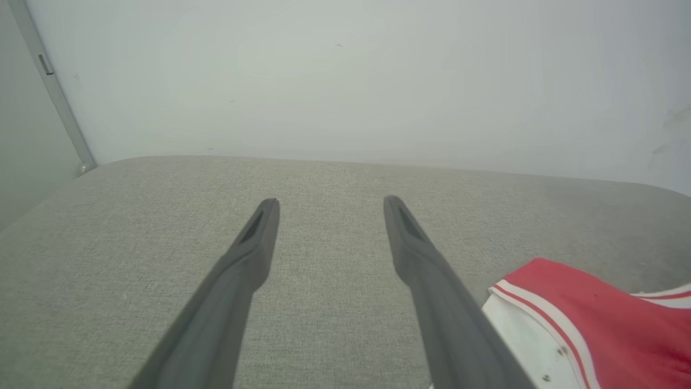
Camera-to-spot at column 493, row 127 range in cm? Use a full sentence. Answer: Seen from the camera, the spot at column 493, row 127 lies at a depth of 58.0 centimetres.
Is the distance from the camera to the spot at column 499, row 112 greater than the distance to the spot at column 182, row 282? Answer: Yes
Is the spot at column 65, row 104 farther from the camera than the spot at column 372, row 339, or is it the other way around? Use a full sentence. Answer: Of the spot at column 65, row 104 and the spot at column 372, row 339, the one sitting further away is the spot at column 65, row 104.
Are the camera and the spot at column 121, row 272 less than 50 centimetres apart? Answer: Yes
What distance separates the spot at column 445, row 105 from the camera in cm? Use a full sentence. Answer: The spot at column 445, row 105 appears at a camera distance of 54.9 centimetres.
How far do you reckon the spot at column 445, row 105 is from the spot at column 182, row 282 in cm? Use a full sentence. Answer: The direct distance between the spot at column 445, row 105 and the spot at column 182, row 282 works out to 53.9 centimetres.
